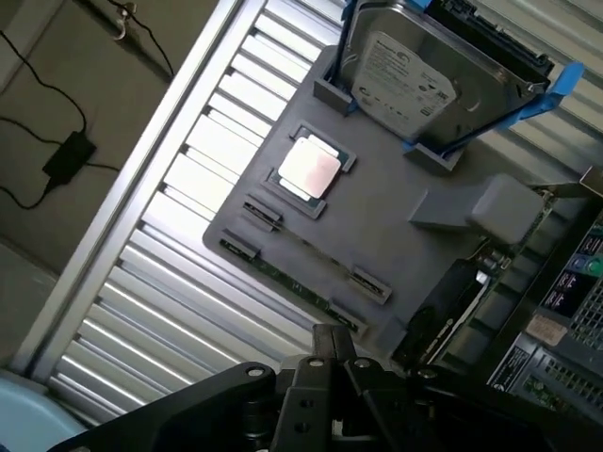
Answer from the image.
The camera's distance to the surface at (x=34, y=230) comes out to 116 centimeters.
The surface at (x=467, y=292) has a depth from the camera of 25 centimeters.
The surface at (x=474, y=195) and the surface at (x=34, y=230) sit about 134 centimeters from each other.
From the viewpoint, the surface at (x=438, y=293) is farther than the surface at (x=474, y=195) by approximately 8 centimeters.
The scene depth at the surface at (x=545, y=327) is 29 centimeters.
